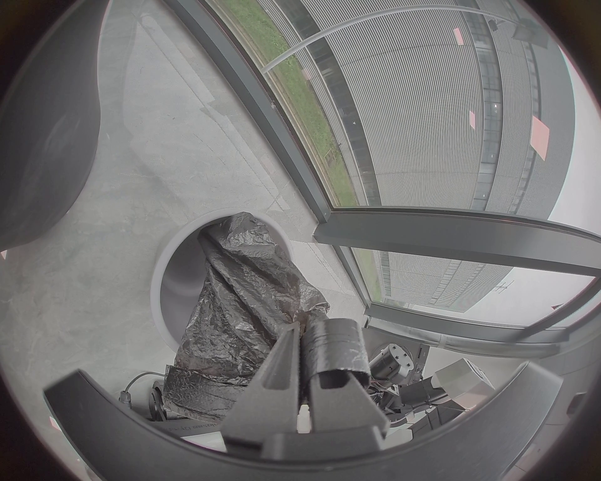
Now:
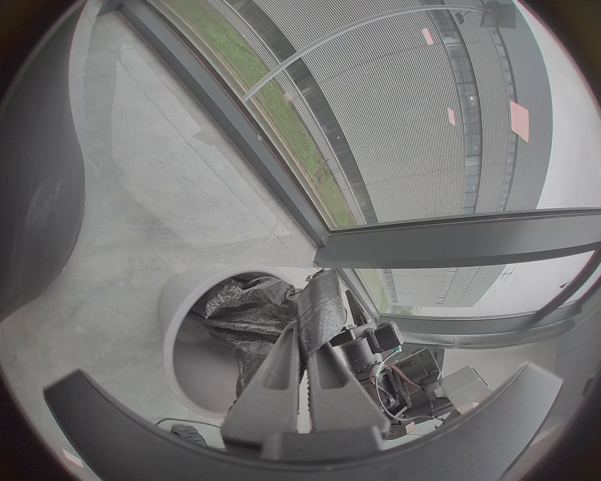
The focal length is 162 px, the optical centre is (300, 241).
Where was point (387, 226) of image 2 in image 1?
[391, 210]
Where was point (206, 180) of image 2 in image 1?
[216, 141]
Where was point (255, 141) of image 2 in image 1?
[269, 109]
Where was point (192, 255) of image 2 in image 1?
[194, 209]
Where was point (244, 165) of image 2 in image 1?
[255, 132]
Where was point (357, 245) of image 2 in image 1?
[358, 226]
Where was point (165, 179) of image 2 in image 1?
[177, 134]
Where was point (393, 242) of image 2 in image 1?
[394, 227]
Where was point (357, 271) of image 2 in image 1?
[355, 254]
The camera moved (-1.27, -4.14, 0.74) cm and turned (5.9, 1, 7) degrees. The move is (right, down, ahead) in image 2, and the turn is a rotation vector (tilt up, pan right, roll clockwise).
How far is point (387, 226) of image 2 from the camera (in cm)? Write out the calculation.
Same point in image 1: (391, 210)
Lens distortion: too large to triangulate
Depth: about 61.5 cm
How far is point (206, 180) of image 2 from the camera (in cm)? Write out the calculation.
Same point in image 1: (216, 141)
Lens distortion: too large to triangulate
Depth: about 37.5 cm
